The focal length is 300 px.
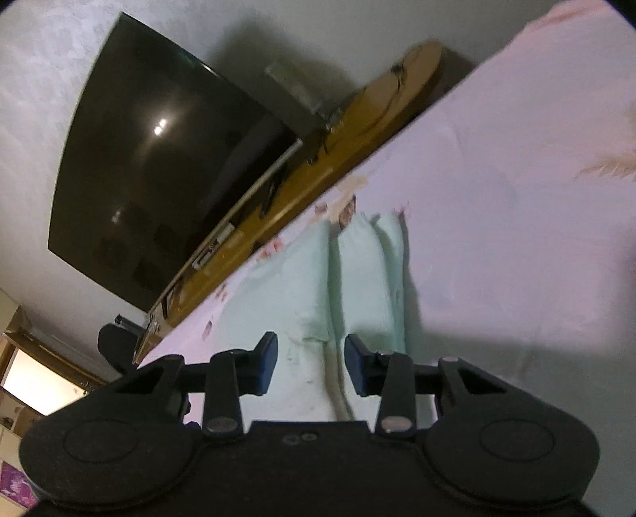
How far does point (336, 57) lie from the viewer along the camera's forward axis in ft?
2.55

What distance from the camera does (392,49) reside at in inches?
28.99

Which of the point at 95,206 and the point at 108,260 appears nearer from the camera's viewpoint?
the point at 95,206

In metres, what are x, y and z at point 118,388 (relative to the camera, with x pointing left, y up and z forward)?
(0.054, -0.032, 0.064)

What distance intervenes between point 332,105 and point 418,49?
35.1cm

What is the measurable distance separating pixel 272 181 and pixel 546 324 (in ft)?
2.79

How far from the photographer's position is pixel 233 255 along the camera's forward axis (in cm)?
89.5

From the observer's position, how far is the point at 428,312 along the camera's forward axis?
0.568 feet

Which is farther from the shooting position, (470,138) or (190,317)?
(190,317)

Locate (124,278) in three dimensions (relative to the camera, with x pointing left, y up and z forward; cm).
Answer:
(89.0, -2.6, 118.1)

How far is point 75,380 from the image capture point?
91.37 inches

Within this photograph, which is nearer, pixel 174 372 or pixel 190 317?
pixel 174 372

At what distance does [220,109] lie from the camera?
0.69 metres

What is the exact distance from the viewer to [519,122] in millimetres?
180

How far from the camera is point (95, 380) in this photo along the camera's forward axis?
2.50 metres

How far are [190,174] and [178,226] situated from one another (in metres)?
0.23

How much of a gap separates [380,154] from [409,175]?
86mm

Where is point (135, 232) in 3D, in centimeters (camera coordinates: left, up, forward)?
(69.2, 15.8, 98.8)

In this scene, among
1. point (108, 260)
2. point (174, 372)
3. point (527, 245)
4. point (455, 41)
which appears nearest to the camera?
point (174, 372)

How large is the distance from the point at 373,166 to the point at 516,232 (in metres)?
0.21

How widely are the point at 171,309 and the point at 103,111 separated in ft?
2.90

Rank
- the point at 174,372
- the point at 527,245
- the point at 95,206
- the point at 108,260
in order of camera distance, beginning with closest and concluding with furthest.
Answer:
1. the point at 174,372
2. the point at 527,245
3. the point at 95,206
4. the point at 108,260

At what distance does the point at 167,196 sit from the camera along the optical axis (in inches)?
34.83
